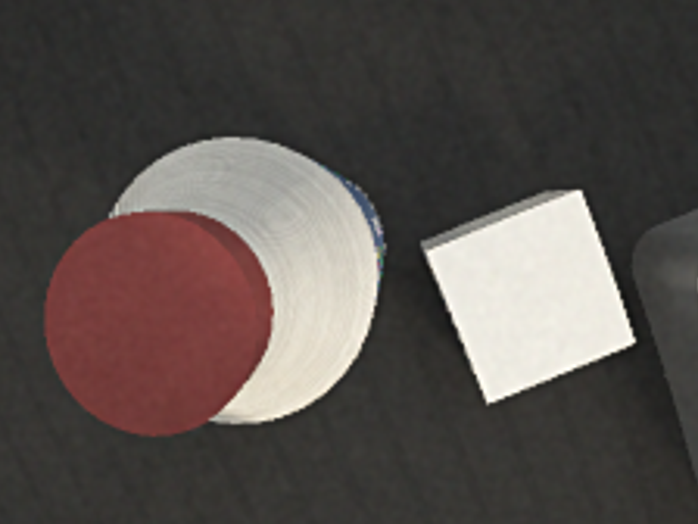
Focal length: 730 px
The bottle at <194, 304> and point <282, 441>: distance? Tell me briefly.
That's roughly 182 mm.
Point <341, 503> and point <419, 269>: distance? Tell me briefly.
That's roughly 93 mm.
Point <38, 466> and the cube at <528, 291>: distance? Tell me briefly.
That's roughly 204 mm.
Can you tell how far the cube at <528, 291> is from the camera? Tell me briefly.
Looks like 205 mm.
Is the bottle at <194, 304> more remote from the camera than point <419, 269>? Reply YES or NO.
NO
